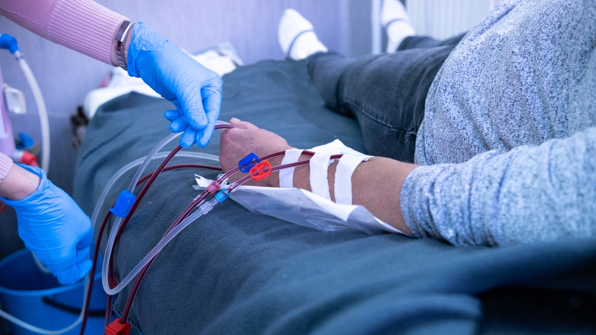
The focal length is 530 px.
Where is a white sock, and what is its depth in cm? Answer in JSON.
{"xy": [297, 35], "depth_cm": 151.1}
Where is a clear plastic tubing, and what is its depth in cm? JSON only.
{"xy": [120, 219], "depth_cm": 66.5}
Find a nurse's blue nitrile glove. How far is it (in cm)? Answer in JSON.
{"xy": [178, 84], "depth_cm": 66.6}
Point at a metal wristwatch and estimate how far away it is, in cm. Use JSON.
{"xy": [121, 41], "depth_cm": 71.2}
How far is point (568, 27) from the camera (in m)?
0.543
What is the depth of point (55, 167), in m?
1.361
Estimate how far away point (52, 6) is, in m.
0.719
